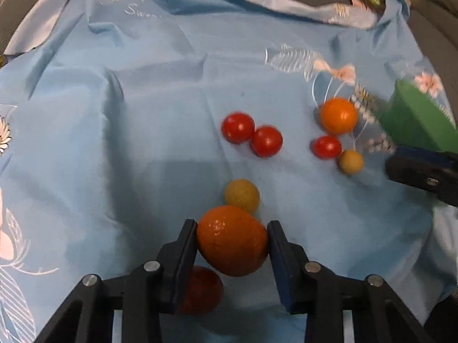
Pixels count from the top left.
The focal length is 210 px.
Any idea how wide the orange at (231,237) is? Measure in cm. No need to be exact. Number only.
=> 4
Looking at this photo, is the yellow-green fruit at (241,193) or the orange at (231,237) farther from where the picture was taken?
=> yellow-green fruit
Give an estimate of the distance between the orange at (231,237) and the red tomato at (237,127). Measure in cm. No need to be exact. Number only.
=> 11
